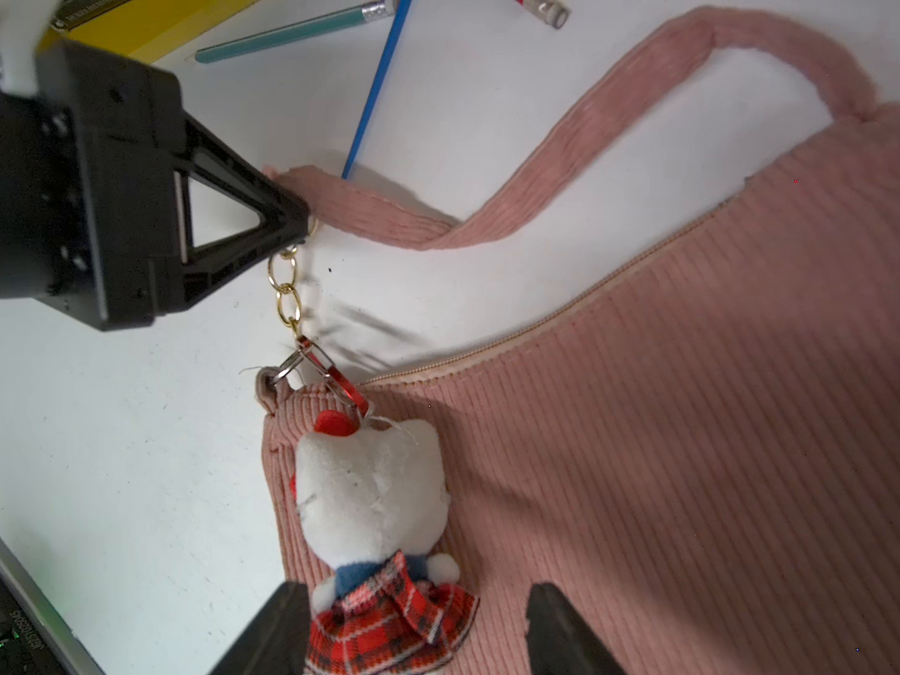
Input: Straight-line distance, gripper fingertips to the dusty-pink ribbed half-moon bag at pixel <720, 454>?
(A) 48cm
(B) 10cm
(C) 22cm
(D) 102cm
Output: (B)
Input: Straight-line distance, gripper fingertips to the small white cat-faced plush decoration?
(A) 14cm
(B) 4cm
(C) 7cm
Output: (B)
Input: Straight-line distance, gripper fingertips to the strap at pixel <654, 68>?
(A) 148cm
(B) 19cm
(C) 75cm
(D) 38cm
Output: (B)
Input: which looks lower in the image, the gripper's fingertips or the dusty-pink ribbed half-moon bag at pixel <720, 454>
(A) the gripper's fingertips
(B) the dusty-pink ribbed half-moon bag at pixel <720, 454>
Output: (A)
